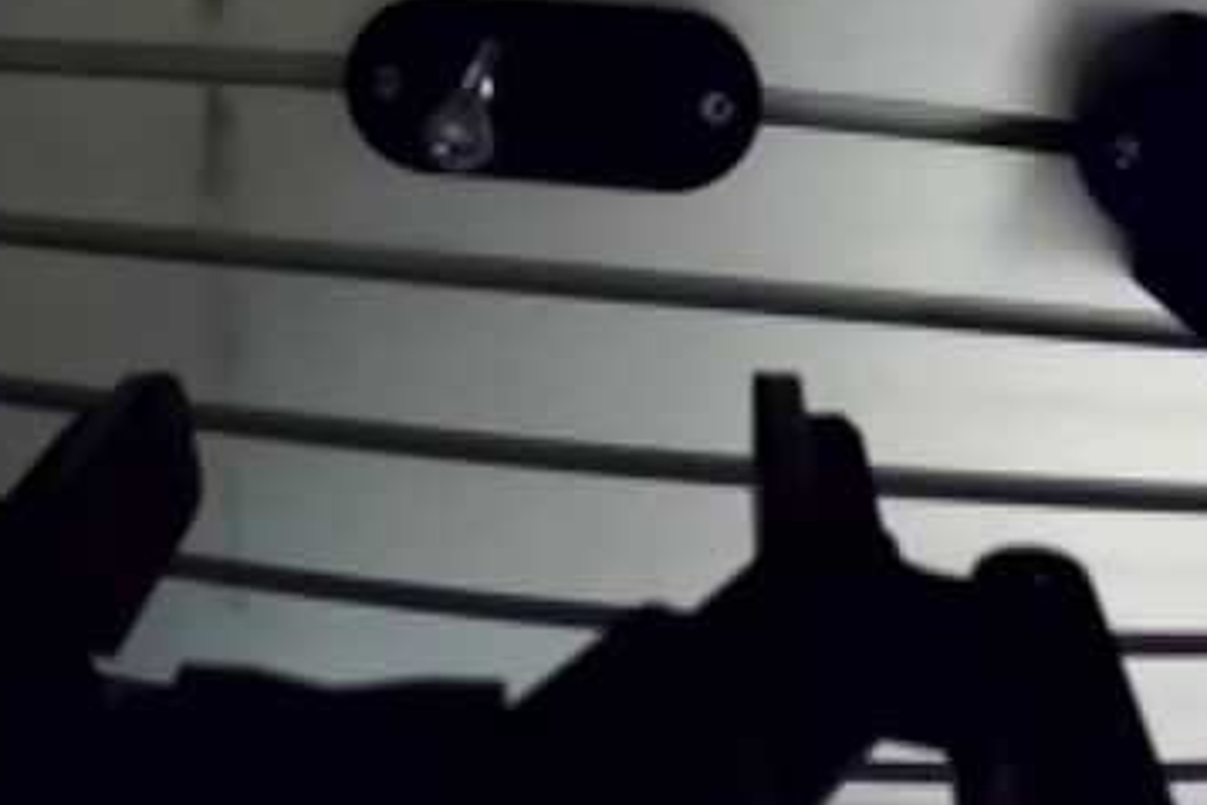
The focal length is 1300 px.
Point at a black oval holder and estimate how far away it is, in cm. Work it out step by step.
Location: (573, 93)
Edges: (345, 75), (763, 107)
Span in pixels = √((763 - 345)² + (107 - 75)²) = 419 px
Actual span ≈ 10.5 cm
Depth = focal length · actual span / span in pixels = 1300 · 10.5 / 419 = 32.6 cm
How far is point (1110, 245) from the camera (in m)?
0.337
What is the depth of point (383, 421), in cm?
35.0
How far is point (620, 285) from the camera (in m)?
0.345
